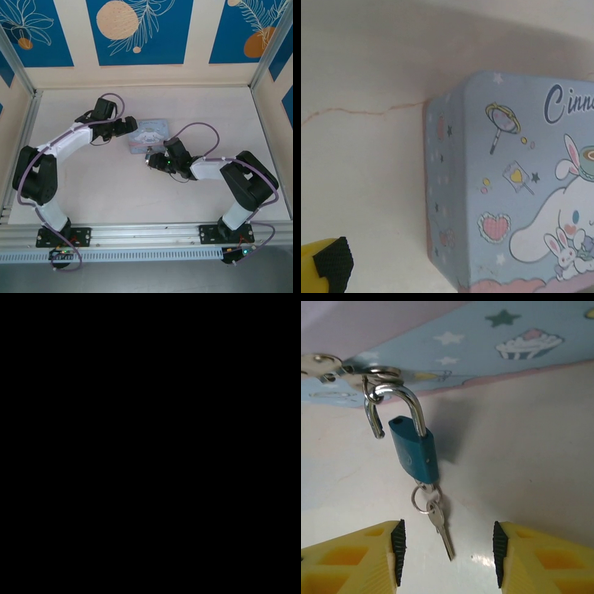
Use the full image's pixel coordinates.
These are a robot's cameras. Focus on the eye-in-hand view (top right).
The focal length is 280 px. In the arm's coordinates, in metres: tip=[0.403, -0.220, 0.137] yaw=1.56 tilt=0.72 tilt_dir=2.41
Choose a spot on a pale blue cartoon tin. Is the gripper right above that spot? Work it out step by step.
Pale blue cartoon tin: pixel (540, 192)
Spot straight below the gripper: (406, 205)
Gap right in the picture ≈ 0.054 m
Gap up in the picture ≈ 0.013 m
Picture right, in the arm's axes = (cos(yaw), sin(yaw)) = (cos(1.56), sin(1.56)) = (0.011, 1.000)
Picture up, in the arm's axes = (-sin(yaw), cos(yaw)) = (-1.000, 0.011)
Move = gap right * picture right + gap up * picture up = 0.054 * (0.011, 1.000) + 0.013 * (-1.000, 0.011) = (-0.012, 0.054) m
Target = tip + move = (0.403, -0.220) + (-0.012, 0.054) = (0.391, -0.166) m
Distance to move = sqrt((-0.012)^2 + 0.054^2) = 0.055 m
Lined up (within 0.02 m)? 0.055 >= 0.02, so no
